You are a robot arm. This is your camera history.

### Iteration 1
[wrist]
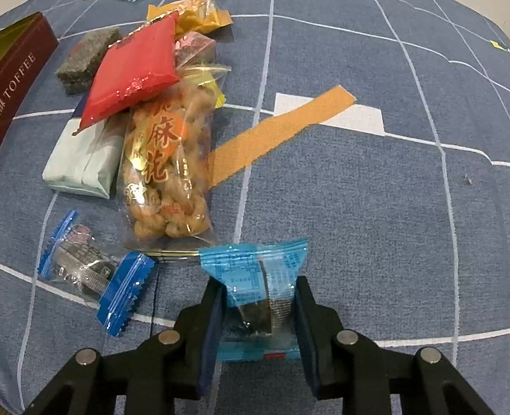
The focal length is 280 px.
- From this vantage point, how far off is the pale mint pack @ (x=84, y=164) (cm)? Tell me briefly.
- 13.3 cm from the camera.

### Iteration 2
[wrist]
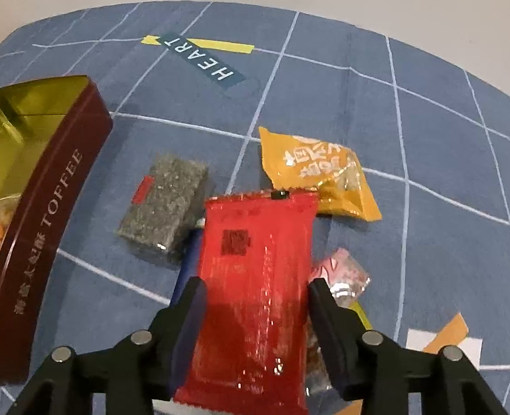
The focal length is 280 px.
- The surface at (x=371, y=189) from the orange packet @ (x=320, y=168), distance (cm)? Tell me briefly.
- Approximately 5.1 cm.
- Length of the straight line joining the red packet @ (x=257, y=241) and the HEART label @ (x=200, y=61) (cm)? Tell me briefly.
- Approximately 21.0 cm.
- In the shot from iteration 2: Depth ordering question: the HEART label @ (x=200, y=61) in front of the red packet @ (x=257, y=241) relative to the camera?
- nope

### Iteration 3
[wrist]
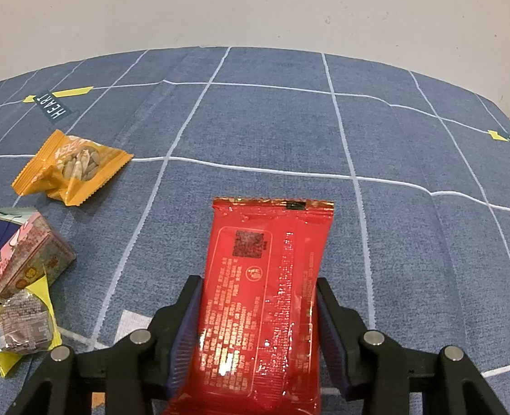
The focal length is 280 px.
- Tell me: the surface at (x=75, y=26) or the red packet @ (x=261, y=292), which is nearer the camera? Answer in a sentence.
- The red packet @ (x=261, y=292) is the nearer one.
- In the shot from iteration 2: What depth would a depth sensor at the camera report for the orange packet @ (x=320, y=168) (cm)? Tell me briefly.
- Close to 16.3 cm.
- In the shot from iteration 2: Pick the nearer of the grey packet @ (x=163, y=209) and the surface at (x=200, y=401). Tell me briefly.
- Closer: the surface at (x=200, y=401)
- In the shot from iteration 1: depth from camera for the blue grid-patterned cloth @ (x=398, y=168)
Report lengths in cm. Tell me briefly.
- Depth: 15.3 cm.
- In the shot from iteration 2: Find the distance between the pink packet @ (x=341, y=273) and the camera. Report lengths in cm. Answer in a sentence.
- It's 13.0 cm away.
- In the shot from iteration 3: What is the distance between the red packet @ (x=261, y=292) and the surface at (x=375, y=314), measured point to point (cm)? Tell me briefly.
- Somewhere around 5.8 cm.
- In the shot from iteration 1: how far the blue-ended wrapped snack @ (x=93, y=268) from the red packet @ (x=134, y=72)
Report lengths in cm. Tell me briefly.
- Around 10.0 cm, point to point.
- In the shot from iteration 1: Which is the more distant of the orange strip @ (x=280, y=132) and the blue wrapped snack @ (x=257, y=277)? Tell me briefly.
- Farther: the orange strip
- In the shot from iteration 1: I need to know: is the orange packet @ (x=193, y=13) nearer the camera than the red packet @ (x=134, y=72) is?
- nope
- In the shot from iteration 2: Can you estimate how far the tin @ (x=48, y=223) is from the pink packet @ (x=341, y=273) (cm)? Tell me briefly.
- About 18.2 cm.
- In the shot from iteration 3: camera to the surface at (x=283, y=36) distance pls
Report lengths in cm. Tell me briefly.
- Somewhere near 32.7 cm.
